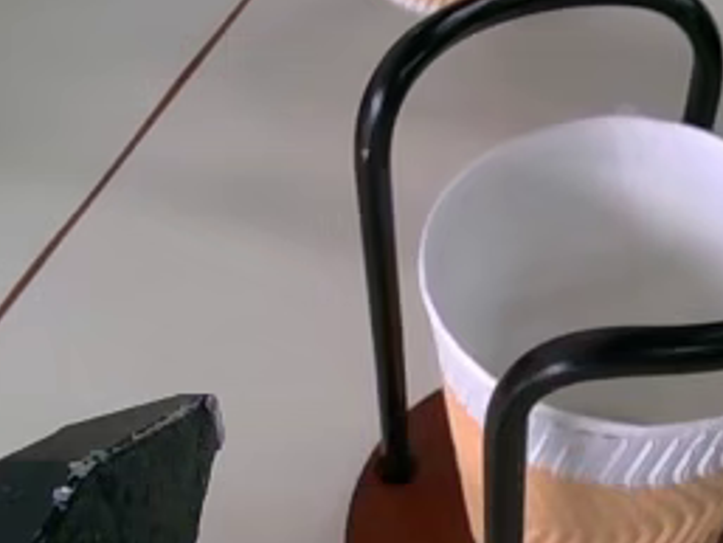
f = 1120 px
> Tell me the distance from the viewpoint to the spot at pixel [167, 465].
9.0 centimeters.
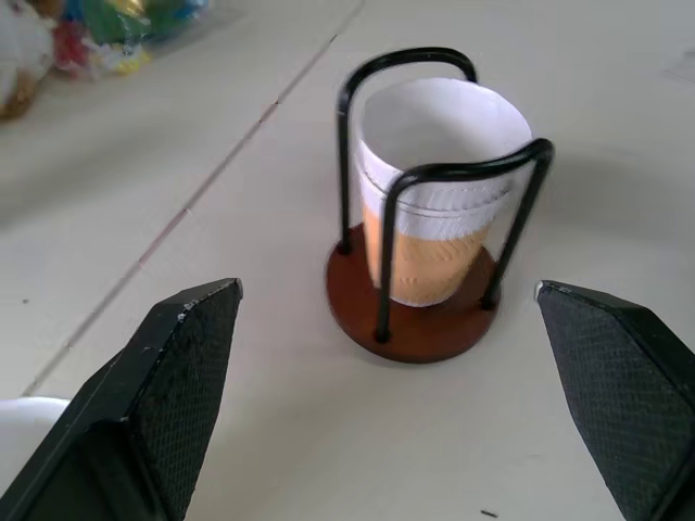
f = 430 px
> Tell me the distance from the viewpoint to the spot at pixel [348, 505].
18.5 centimeters.
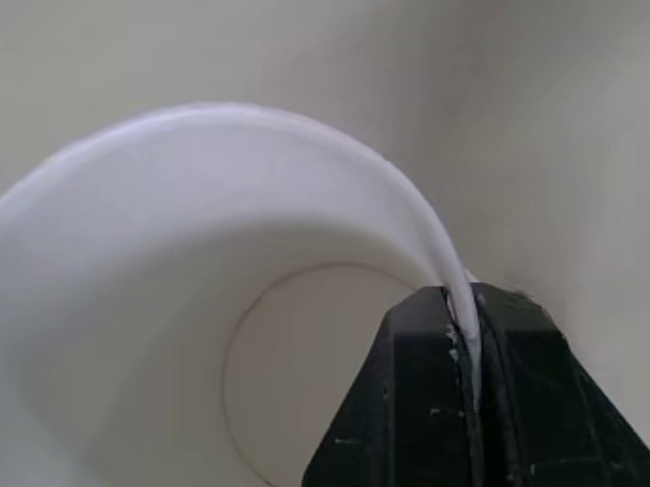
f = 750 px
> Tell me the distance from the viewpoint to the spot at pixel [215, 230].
11.7 centimeters.
